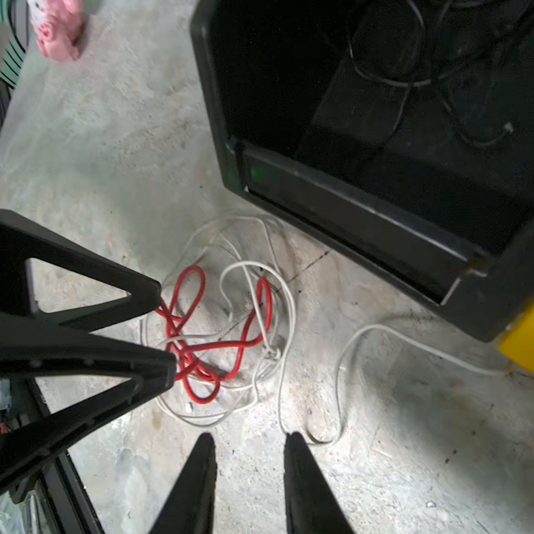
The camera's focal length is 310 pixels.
Q: Which way, left or right, would I slide the gripper in a photo edit to move it away from the pink toy?
A: Right.
Q: Which of the gripper's sides, right or left, faces the pink toy from the wrist camera's view?
A: Left.
